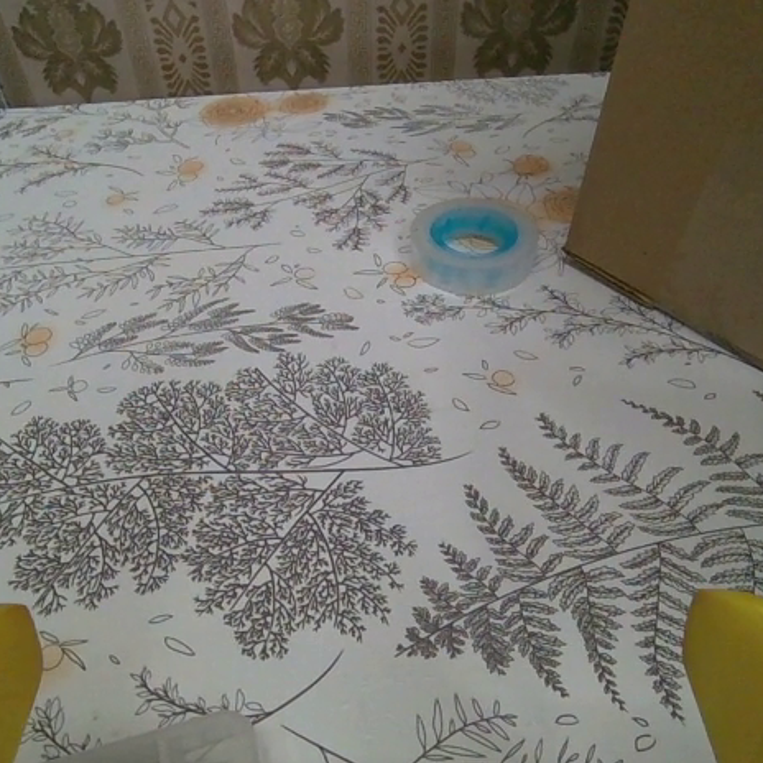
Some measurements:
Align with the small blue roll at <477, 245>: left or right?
right
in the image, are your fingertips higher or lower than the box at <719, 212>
lower
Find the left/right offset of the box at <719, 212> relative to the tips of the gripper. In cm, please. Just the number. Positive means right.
11.5
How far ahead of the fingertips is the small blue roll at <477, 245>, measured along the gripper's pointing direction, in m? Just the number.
0.193
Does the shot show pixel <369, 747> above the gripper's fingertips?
no
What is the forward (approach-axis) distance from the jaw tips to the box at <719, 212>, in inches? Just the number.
5.3
